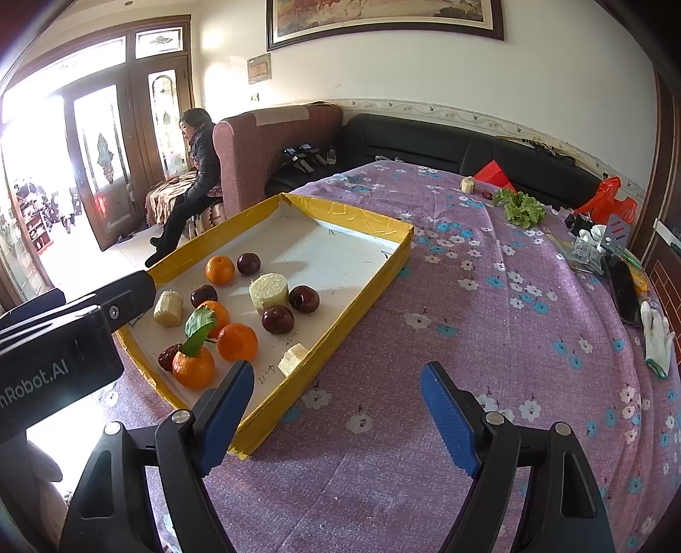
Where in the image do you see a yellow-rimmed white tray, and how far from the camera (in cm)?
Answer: x=353, y=213, 35.8 cm
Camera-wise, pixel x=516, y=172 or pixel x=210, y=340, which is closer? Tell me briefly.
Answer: Should be pixel x=210, y=340.
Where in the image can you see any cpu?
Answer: I don't see the cpu anywhere in the frame.
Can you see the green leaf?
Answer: yes
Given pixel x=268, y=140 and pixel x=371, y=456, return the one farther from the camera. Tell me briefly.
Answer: Pixel x=268, y=140 is more distant.
